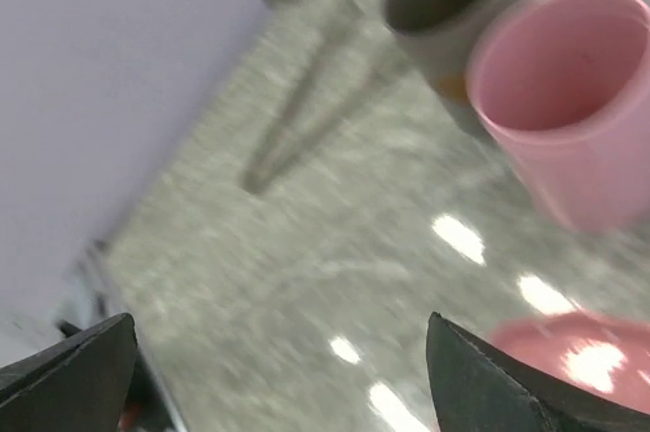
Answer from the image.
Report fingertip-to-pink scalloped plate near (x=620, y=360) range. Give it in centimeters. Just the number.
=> 32.4
